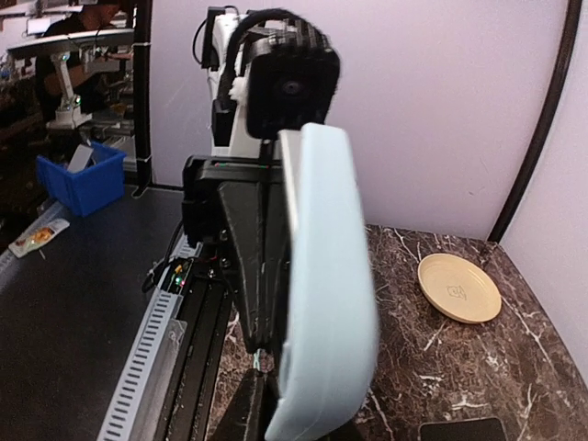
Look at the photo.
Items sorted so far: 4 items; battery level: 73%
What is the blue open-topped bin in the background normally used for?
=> It is normally used for holding and storing small items or parts.
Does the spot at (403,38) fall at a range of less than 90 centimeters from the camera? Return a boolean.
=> true
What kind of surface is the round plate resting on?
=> A dark marble-patterned tabletop.
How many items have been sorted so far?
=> So far, 4 items have been sorted.
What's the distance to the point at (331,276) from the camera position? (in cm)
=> 5.5
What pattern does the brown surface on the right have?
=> It has a marbled pattern of thin, light veins running across it.
